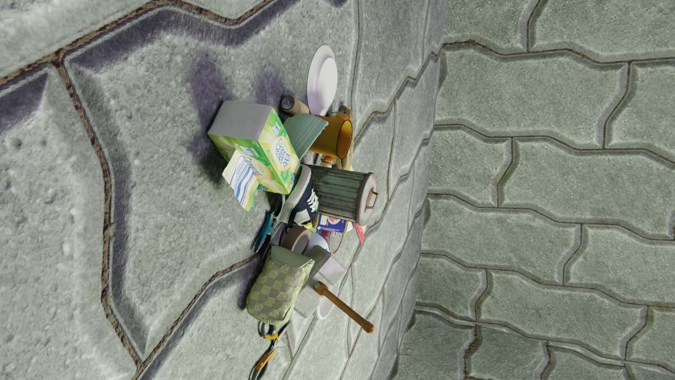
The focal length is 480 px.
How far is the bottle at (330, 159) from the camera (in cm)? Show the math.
Edge pixels: (342, 112), (331, 167)
Actual size across the line of sight ~ 15.3 cm
Size in pixels = sqrt((342 - 331)**2 + (167 - 112)**2) = 56 px
Distance = focal length * actual size / size in pixels = 480 * 15.3 / 56 = 131.1 cm
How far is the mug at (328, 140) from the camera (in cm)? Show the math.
Edge pixels: (342, 116), (333, 157)
Actual size across the line of sight ~ 10.7 cm
Size in pixels = sqrt((342 - 333)**2 + (157 - 116)**2) = 42 px
Distance = focal length * actual size / size in pixels = 480 * 10.7 / 42 = 122.3 cm
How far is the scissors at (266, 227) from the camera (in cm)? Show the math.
Edge pixels: (274, 193), (258, 253)
Actual size across the line of sight ~ 13.9 cm
Size in pixels = sqrt((274 - 258)**2 + (253 - 193)**2) = 62 px
Distance = focal length * actual size / size in pixels = 480 * 13.9 / 62 = 107.6 cm
